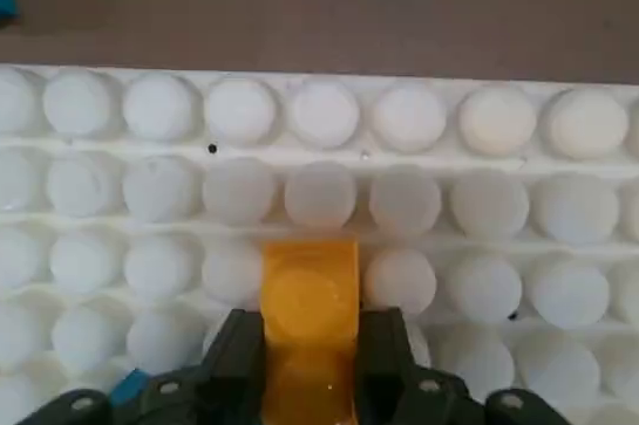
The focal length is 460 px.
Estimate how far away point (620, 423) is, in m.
0.172
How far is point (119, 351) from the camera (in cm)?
18.6
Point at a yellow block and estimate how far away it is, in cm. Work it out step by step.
Pixel: (306, 347)
Edges: (266, 346), (355, 346)
Apparent size = 355 − 266 = 89 px
Actual size ≈ 2.5 cm
Depth = focal length × actual size / apparent size = 460 × 2.5 / 89 = 12.9 cm
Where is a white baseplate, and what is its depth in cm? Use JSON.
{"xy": [529, 205], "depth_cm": 16.6}
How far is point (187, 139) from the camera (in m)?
0.180
